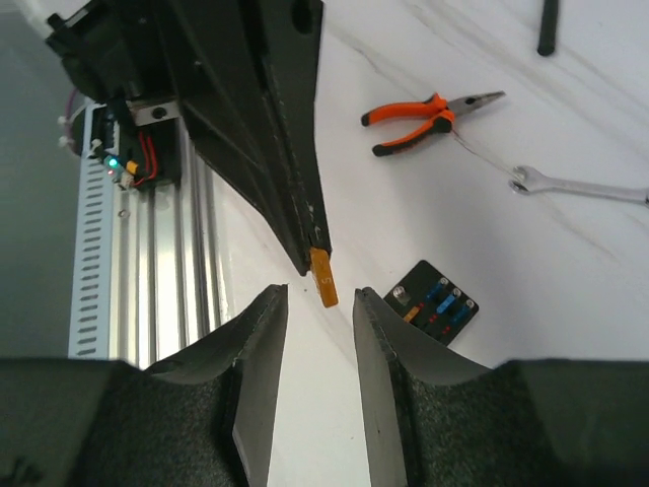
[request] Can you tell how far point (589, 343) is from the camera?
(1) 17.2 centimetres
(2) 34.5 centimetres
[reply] 2
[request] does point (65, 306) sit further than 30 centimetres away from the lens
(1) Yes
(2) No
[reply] 1
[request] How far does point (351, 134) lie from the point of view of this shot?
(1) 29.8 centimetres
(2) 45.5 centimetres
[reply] 2
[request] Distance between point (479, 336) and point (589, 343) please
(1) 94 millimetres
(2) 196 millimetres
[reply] 1
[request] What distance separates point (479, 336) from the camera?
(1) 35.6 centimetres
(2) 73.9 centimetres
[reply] 1
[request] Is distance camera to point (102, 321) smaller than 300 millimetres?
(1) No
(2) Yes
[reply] 1
